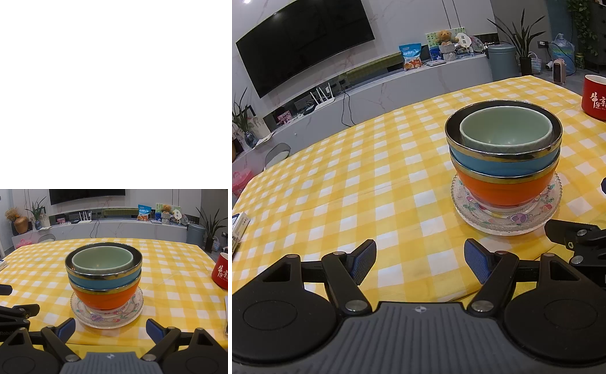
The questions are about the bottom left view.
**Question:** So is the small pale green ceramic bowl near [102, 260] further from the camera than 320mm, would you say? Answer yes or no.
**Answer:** no

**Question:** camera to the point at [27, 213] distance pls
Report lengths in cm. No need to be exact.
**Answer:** ~188cm

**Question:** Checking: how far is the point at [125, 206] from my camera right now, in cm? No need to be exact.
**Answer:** ~173cm

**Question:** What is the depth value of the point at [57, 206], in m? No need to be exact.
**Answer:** ~1.81m

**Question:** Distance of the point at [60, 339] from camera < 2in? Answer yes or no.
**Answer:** no

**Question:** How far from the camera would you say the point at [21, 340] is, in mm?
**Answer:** ~67mm

